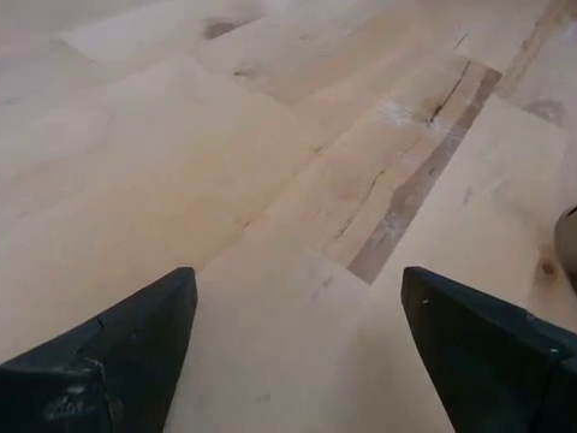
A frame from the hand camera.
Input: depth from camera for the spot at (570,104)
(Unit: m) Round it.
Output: 0.25
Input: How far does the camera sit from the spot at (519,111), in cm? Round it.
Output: 23
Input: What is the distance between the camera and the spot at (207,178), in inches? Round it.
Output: 6
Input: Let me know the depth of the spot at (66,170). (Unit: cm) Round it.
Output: 13
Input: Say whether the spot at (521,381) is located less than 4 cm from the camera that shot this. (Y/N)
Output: N.
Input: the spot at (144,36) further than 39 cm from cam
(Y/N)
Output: N.
